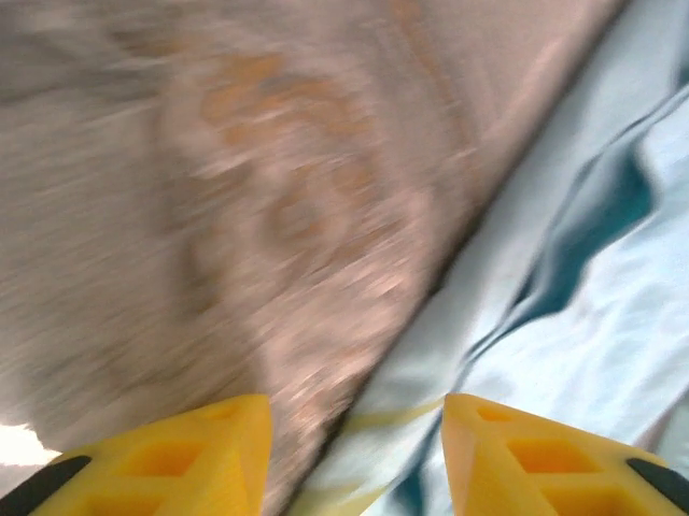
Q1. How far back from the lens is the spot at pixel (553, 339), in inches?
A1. Roughly 5.8 in.

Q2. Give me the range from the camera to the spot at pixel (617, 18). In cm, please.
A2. 10.0 cm, roughly.

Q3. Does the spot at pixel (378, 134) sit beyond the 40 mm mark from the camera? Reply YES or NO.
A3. YES.

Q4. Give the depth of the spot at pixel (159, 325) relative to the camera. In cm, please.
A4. That's 7.3 cm.

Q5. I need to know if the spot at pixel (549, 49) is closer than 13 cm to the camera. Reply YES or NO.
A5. YES.

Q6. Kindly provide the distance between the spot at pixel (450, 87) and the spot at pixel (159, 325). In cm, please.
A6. That's roughly 7.1 cm.

